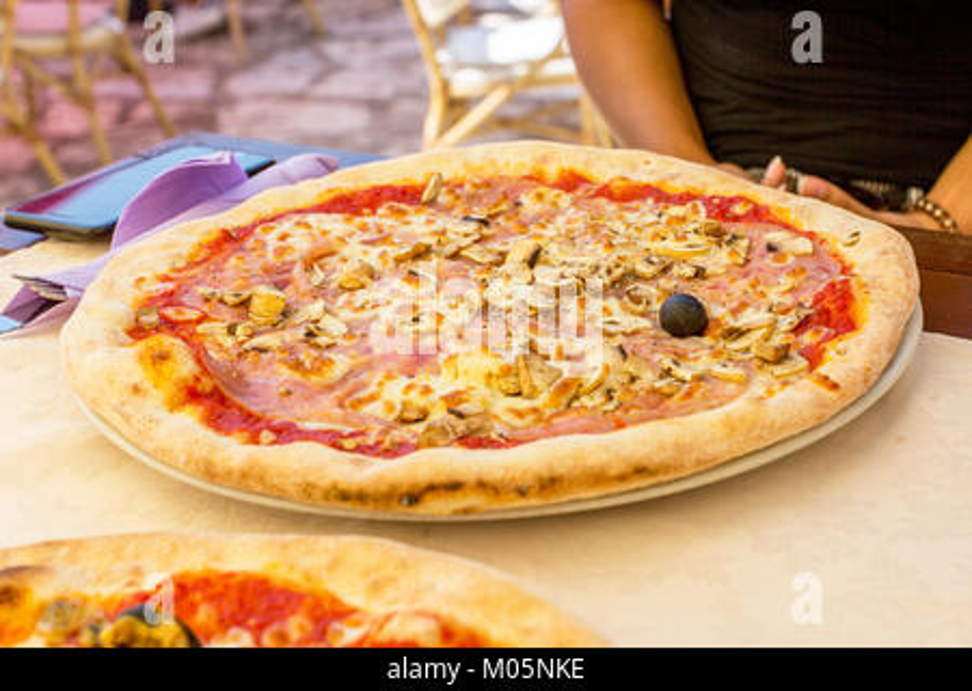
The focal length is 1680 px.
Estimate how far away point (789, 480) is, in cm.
58.9
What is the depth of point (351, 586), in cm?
50.7
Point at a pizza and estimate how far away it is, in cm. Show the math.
Location: (491, 331)
Opposite edges: (70, 357), (912, 299)
Span in the image = sqrt((912 - 70)^2 + (357 - 299)^2) = 844 px
Physical span ≈ 33.5 cm
Depth = focal length * physical span / span in the image = 1680 * 33.5 / 844 = 66.7 cm
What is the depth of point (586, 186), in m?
0.813
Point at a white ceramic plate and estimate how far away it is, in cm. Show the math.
Location: (571, 506)
Opposite edges: (104, 435), (908, 363)
Span in the image = sqrt((908 - 104)^2 + (435 - 363)^2) = 807 px
Physical span ≈ 27.7 cm
Depth = focal length * physical span / span in the image = 1680 * 27.7 / 807 = 57.7 cm
